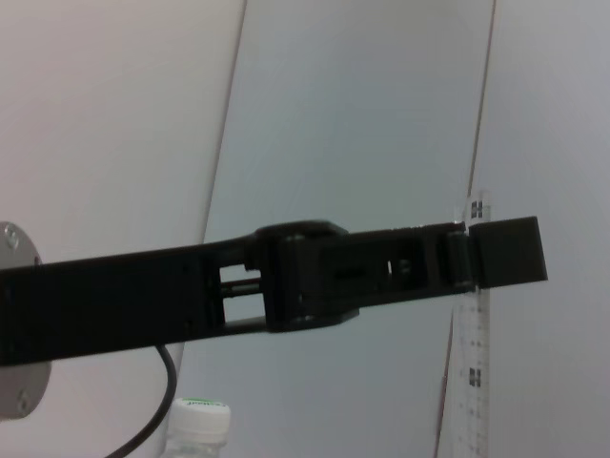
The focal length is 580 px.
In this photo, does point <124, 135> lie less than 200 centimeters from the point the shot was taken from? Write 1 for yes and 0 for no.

1

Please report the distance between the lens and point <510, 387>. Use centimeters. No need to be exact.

46 centimeters

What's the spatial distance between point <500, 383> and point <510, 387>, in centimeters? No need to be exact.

1 centimeter

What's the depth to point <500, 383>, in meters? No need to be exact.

0.47 meters

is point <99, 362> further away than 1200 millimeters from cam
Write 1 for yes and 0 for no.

0

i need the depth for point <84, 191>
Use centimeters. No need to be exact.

71 centimeters

